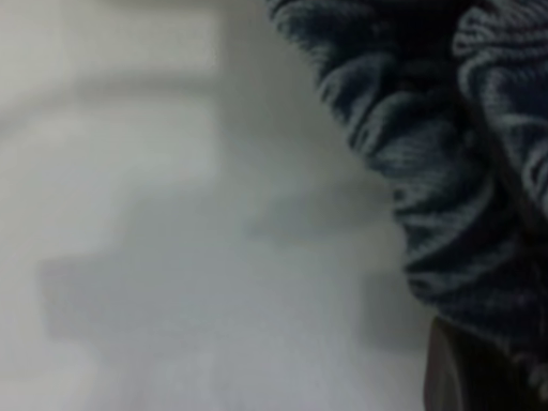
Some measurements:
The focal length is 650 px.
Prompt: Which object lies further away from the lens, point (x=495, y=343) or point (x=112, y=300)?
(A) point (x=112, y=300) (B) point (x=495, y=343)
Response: (A) point (x=112, y=300)

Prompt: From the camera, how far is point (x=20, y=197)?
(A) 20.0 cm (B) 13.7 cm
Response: (B) 13.7 cm

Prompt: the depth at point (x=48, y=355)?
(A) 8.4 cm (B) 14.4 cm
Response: (B) 14.4 cm

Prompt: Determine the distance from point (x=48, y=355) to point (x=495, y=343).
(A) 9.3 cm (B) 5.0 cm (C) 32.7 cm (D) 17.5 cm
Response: (A) 9.3 cm

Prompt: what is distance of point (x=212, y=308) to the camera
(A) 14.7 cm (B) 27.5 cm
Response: (A) 14.7 cm

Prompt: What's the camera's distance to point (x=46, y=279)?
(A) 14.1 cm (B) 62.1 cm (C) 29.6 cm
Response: (A) 14.1 cm

